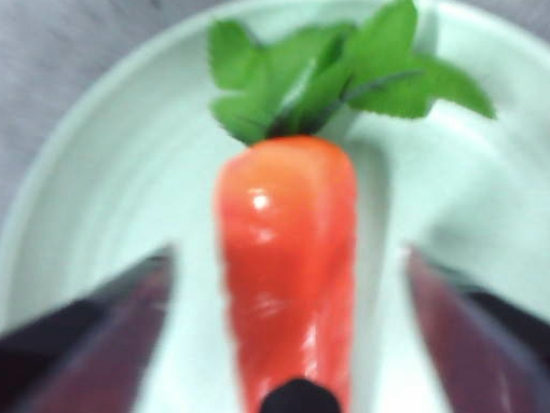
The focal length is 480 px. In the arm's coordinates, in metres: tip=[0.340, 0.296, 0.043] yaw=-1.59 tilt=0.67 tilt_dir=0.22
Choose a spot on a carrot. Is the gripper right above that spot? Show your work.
Carrot: pixel (289, 260)
Spot straight below the gripper: (291, 254)
Error right in the image ~ 0.001 m
Error up in the image ~ -0.002 m
Image right, in the arm's axes = (cos(yaw), sin(yaw)) = (cos(-1.59), sin(-1.59)) = (-0.019, -1.000)
Image up, in the arm's axes = (-sin(yaw), cos(yaw)) = (1.000, -0.019)
Move = error right * image right + error up * image up = 0.001 * (-0.019, -1.000) + (-0.002) * (1.000, -0.019) = (-0.002, -0.001) m
New position = tip + move = (0.340, 0.296) + (-0.002, -0.001) = (0.338, 0.295) m
Distance to move = sqrt((-0.002)**2 + (-0.001)**2) = 0.002 m
Lined up (within 0.02 m)? 0.002 < 0.02, so yes
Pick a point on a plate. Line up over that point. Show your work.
Plate: pixel (101, 183)
Spot straight below the gripper: (291, 254)
Error right in the image ~ -0.075 m
Error up in the image ~ 0.028 m
Image right, in the arm's axes = (cos(yaw), sin(yaw)) = (cos(-1.59), sin(-1.59)) = (-0.019, -1.000)
Image up, in the arm's axes = (-sin(yaw), cos(yaw)) = (1.000, -0.019)
Move = error right * image right + error up * image up = -0.075 * (-0.019, -1.000) + 0.028 * (1.000, -0.019) = (0.029, 0.074) m
New position = tip + move = (0.340, 0.296) + (0.029, 0.074) = (0.369, 0.370) m
Distance to move = sqrt(0.029**2 + 0.074**2) = 0.079 m
Lined up already (within 0.02 m)? 0.079 >= 0.02, so no
